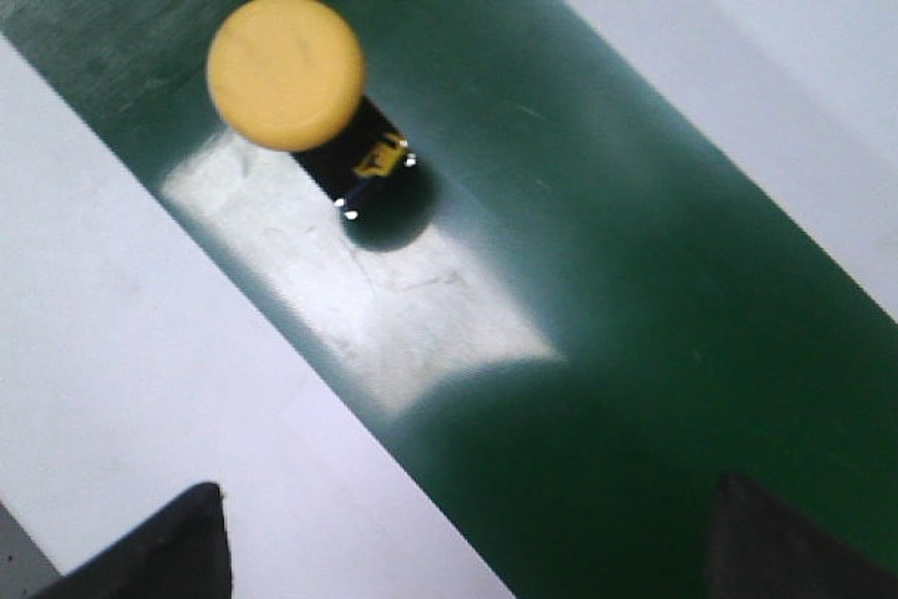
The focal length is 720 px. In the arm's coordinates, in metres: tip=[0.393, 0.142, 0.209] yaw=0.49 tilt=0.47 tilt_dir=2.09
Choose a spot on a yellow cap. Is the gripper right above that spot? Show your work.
Yellow cap: pixel (286, 73)
Where the gripper would land: (489, 476)
Gap right in the picture ≈ -0.034 m
Gap up in the picture ≈ 0.081 m
Picture right, in the arm's axes = (cos(yaw), sin(yaw)) = (cos(0.49), sin(0.49)) = (0.882, 0.471)
Picture up, in the arm's axes = (-sin(yaw), cos(yaw)) = (-0.471, 0.882)
Move = gap right × picture right + gap up × picture up = -0.034 × (0.882, 0.471) + 0.081 × (-0.471, 0.882) = (-0.068, 0.055) m
Goal = tip + move = (0.393, 0.142) + (-0.068, 0.055) = (0.325, 0.197) m
Length of the move = √((-0.068)² + 0.055²) = 0.087 m
Lined up (within 0.02 m)? 0.087 ≥ 0.02, so no
